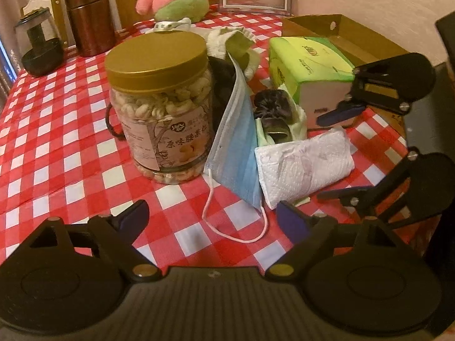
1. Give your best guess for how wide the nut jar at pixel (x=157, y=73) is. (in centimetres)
8.6 centimetres.
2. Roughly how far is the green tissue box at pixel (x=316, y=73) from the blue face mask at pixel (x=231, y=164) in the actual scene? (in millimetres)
142 millimetres.
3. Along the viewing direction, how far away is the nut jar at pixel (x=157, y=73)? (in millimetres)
159 millimetres.
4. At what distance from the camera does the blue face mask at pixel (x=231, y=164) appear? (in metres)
0.184 metres.
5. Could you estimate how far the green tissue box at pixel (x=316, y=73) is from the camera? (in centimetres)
22.8 centimetres.
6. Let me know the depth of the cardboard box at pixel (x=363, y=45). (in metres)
0.442 metres.
